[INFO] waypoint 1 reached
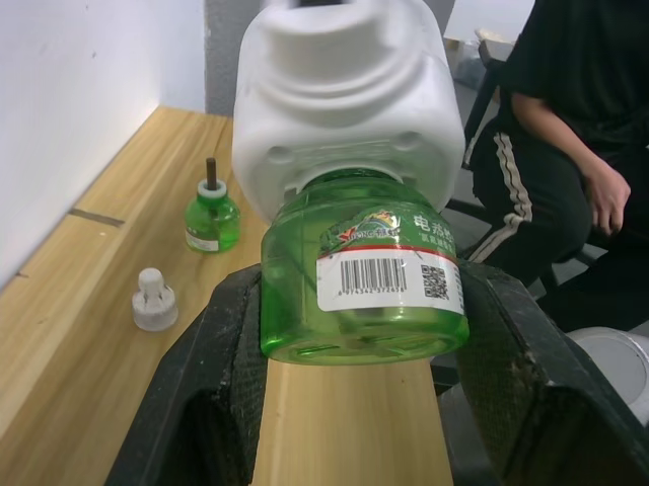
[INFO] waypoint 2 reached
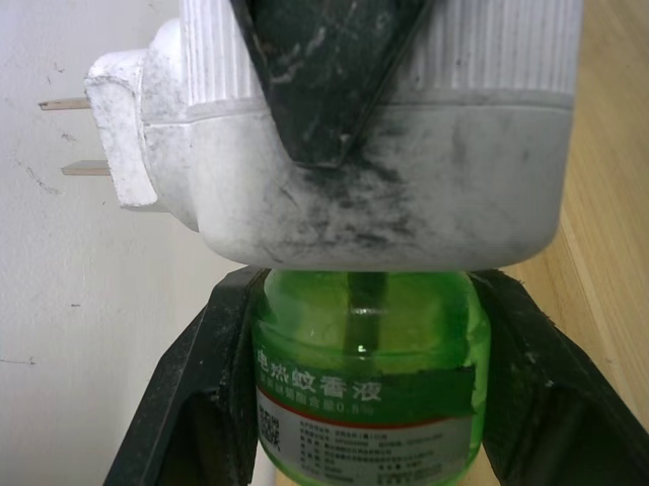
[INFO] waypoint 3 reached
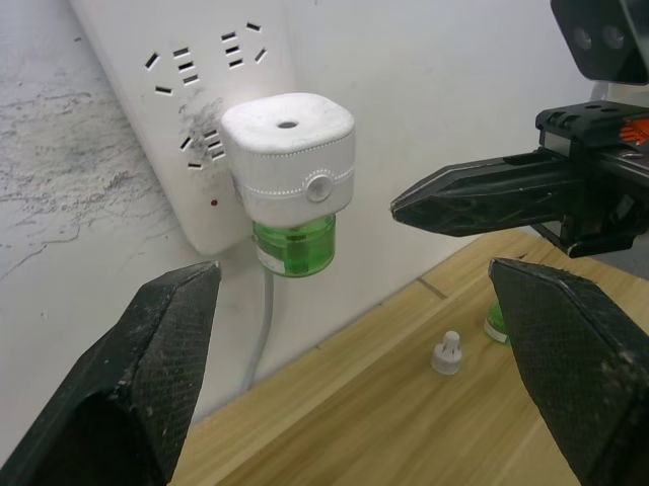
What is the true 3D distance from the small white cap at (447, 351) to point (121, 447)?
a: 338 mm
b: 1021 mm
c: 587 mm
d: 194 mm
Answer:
a
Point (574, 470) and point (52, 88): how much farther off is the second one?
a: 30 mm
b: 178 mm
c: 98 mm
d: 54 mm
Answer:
c
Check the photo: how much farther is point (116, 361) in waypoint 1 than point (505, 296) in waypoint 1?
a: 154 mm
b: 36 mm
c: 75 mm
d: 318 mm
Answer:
a
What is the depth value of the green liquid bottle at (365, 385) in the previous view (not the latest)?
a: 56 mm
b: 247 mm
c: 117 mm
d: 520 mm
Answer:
a
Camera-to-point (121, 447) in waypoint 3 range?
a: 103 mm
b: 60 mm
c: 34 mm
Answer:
b
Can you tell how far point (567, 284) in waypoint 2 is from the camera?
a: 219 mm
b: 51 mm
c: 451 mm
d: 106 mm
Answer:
a
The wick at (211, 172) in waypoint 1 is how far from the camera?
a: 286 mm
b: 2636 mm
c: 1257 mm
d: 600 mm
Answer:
a
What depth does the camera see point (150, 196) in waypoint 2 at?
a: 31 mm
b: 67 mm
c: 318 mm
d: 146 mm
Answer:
b
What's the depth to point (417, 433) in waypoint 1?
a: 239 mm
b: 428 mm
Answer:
a
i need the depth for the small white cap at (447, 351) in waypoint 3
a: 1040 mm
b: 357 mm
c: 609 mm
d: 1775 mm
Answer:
b
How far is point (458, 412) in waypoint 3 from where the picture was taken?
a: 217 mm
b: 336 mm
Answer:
b
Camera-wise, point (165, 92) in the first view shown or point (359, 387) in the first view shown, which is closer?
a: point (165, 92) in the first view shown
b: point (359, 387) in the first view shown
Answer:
b
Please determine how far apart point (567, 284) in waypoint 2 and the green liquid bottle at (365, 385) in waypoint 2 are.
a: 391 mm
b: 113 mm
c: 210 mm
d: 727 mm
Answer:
c
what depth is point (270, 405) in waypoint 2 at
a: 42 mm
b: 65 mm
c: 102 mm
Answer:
b
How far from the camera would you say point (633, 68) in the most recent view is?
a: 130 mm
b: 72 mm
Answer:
a
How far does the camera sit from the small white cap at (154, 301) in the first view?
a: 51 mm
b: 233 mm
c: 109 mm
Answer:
b
